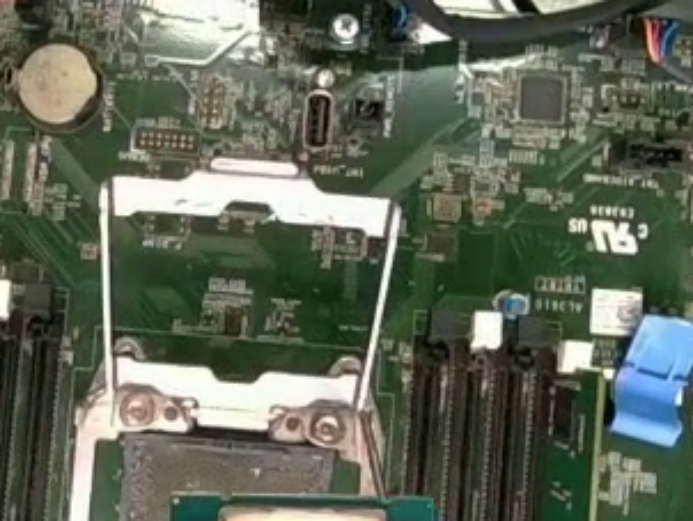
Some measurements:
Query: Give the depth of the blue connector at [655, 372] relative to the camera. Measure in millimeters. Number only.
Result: 225
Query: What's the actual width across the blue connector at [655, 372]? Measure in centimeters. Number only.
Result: 1.7
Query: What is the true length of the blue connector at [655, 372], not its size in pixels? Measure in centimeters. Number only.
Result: 3.1
